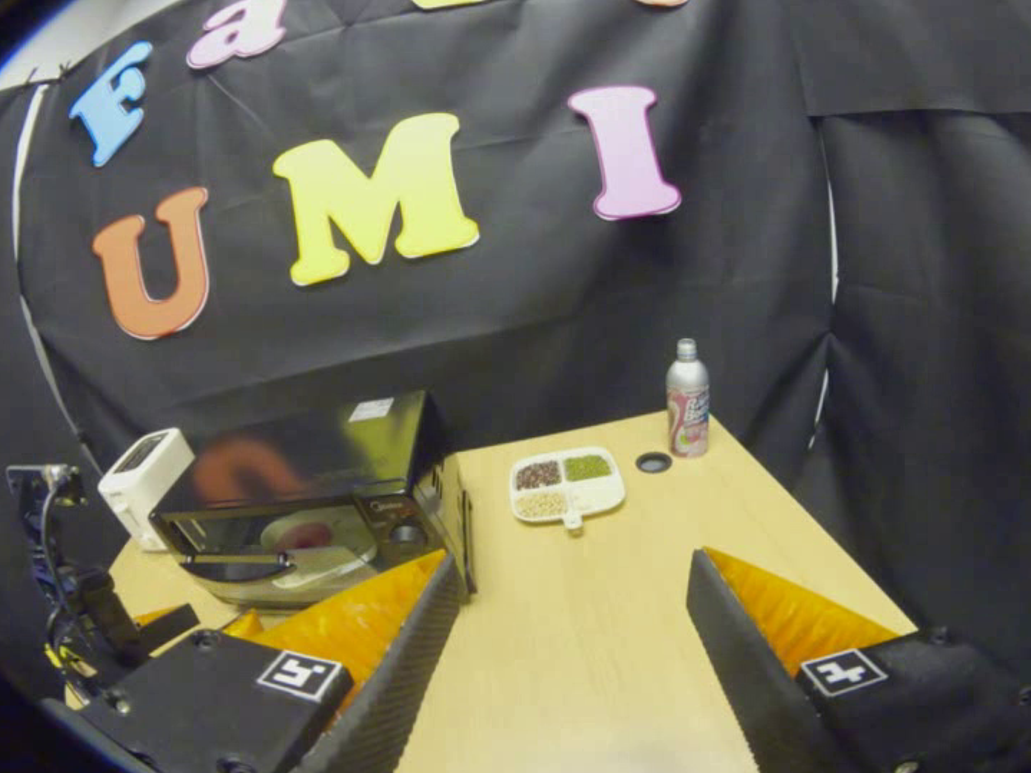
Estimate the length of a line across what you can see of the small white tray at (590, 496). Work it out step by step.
Real span ~ 16.1 cm
Opposite edges: (509, 500), (622, 481)
Span in pixels = sqrt((622 - 509)**2 + (500 - 481)**2) = 115 px
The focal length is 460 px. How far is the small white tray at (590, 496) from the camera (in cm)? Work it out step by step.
Depth = focal length * real span / span in pixels = 460 * 16.1 / 115 = 64.4 cm
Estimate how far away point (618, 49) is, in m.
0.642
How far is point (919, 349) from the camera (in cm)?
65.1
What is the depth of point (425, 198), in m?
0.695
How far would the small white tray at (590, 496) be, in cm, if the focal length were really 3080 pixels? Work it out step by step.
Depth = focal length * real span / span in pixels = 3080 * 16.1 / 115 = 431.2 cm
